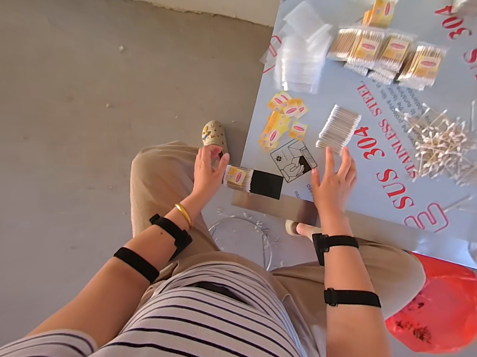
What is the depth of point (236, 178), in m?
0.550
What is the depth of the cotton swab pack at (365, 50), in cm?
47.8
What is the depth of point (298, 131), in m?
0.537
